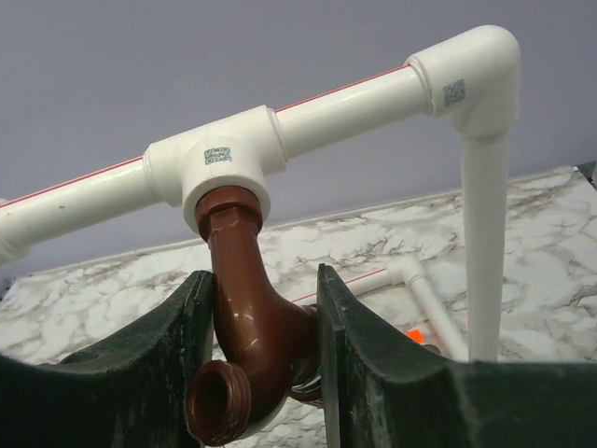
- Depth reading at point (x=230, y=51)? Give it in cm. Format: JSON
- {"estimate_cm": 54.3}
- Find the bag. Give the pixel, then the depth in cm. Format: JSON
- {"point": null, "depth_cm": null}
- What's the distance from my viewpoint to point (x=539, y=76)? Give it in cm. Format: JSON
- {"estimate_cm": 57.4}
